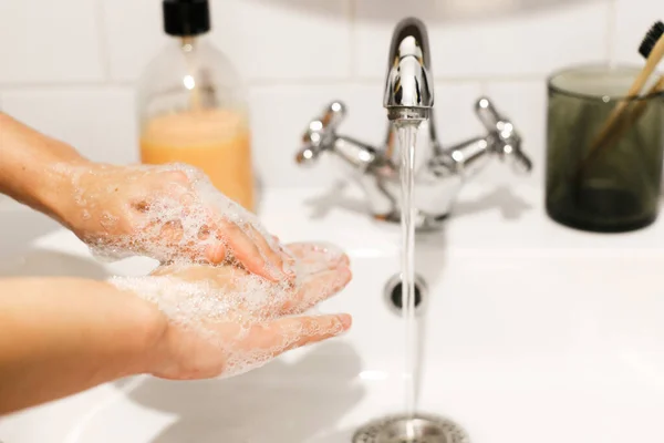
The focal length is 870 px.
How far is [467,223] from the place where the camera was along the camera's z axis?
69 centimetres

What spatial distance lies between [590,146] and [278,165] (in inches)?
10.0

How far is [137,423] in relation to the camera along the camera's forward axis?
2.00 feet

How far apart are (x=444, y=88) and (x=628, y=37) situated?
0.49 ft

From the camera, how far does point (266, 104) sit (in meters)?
0.72

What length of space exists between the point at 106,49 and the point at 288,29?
0.49 ft

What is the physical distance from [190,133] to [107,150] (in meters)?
0.13

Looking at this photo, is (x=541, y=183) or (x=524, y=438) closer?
(x=524, y=438)

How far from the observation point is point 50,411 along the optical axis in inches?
23.4

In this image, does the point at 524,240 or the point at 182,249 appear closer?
the point at 182,249

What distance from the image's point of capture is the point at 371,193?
68 centimetres

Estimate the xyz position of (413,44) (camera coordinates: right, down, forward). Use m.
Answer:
(0.05, -0.11, 0.54)

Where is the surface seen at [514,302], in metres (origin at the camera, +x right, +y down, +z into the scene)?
(0.13, 0.06, 0.65)

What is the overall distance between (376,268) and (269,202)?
0.42 feet

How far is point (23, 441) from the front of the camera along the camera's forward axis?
549 mm

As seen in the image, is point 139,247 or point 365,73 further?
point 365,73

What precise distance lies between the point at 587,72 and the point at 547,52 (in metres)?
0.04

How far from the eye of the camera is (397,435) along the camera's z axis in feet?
1.99

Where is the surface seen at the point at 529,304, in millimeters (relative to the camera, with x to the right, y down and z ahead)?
(146, 61, 644)

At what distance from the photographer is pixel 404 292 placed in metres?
0.57

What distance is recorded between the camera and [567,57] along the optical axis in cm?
69
